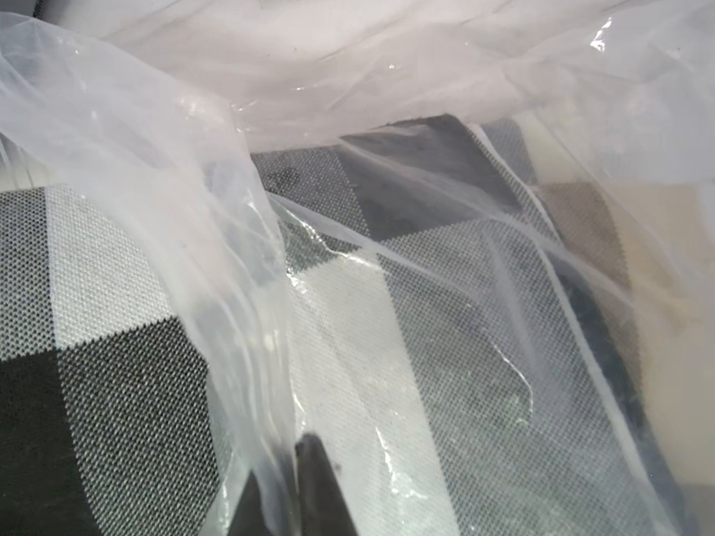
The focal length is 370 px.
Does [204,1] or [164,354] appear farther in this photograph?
[204,1]

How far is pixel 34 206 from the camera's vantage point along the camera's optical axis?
13.2 centimetres

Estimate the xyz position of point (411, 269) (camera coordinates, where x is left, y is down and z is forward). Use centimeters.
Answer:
(-2.2, 0.0, 17.3)

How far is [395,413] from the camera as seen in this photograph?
166 mm

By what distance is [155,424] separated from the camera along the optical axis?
13.5cm

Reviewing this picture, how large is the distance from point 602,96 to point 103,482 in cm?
39.1

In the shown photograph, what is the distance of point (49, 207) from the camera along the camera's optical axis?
0.134 meters

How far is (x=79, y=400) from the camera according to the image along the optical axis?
122 mm

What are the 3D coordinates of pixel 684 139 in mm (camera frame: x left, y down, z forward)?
(-230, -88, 314)

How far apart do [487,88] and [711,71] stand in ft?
0.509

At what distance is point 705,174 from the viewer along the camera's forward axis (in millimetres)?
309

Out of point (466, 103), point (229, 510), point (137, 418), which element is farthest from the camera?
point (466, 103)

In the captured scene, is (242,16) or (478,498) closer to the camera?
(478,498)

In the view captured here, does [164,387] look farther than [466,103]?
No

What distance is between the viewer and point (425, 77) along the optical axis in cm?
32.0

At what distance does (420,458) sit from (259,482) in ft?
0.348

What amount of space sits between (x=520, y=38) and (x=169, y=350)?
34.6 cm

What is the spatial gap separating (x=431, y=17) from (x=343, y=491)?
356 mm

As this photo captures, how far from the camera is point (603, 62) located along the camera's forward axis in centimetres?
32.3

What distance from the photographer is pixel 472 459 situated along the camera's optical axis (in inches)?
6.52

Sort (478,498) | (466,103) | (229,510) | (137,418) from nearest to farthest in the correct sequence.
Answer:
(229,510), (137,418), (478,498), (466,103)

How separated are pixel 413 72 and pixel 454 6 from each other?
67 mm

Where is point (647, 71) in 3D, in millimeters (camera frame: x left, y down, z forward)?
(-215, -140, 322)
